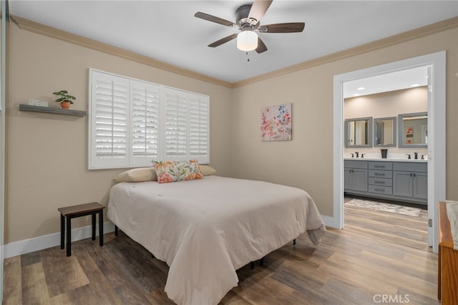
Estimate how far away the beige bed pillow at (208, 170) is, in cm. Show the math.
Edges: (200, 170), (216, 170)
True size ≈ 27.1 cm
Size in the image = 216 - 200 = 16 px
Focal length ≈ 210 px
Distance from the camera = focal length × true size / size in the image = 210 × 27.1 / 16 = 355.7 cm
